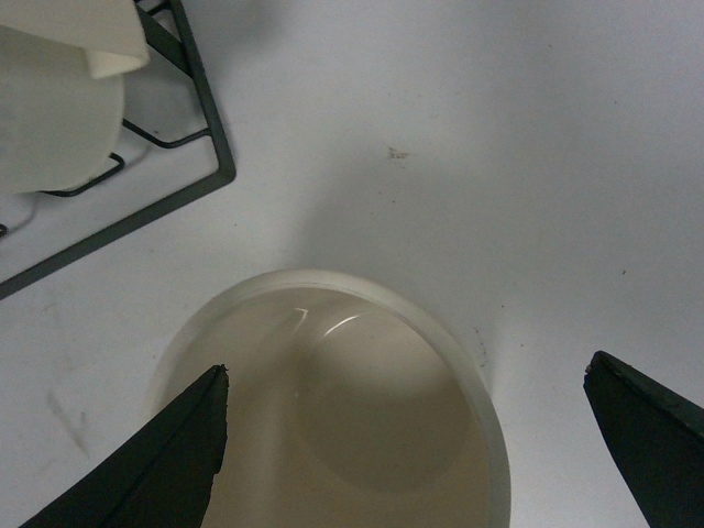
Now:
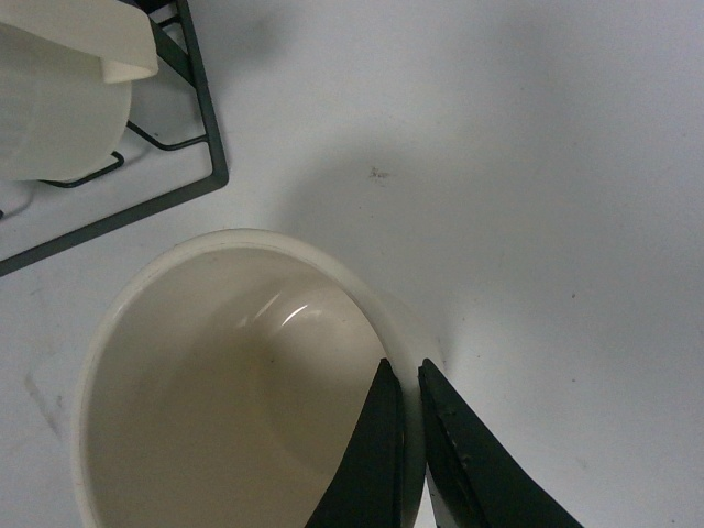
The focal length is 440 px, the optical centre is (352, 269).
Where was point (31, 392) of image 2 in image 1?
[54, 410]
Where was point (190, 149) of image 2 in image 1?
[193, 144]
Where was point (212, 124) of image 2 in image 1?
[214, 116]
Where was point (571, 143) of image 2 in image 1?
[610, 103]
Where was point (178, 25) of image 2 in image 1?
[169, 12]
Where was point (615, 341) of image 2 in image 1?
[674, 319]
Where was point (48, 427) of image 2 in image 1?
[75, 445]
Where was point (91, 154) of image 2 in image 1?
[88, 159]
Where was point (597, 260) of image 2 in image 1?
[648, 230]
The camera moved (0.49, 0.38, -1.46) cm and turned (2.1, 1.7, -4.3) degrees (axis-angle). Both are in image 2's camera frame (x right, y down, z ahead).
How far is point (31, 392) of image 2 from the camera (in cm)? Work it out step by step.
In image 1: (54, 410)
Lens distortion: small
Corrected for the turn = (54, 410) rotated by (-2.1, -1.7, 4.3) degrees = (20, 407)
Shift in y = 407 - 392 = 15 px
Pixels from centre = 407 - 269 = 138 px
Depth = (focal length * move down - pixels from centre * move ahead) / shift = (440 * 0.38 - 138 * (-1.46)) / 15 = (167.2 - (-201.48)) / 15 = 368.68 / 15 = 24.6 cm
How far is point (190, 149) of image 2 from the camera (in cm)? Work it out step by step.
In image 1: (193, 144)
Lens distortion: small
Corrected for the turn = (193, 144) rotated by (-2.1, -1.7, 4.3) degrees = (189, 148)
Shift in x = 189 - 190 = -1 px, too small to triangulate
Depth by eye ~ 23.4 cm
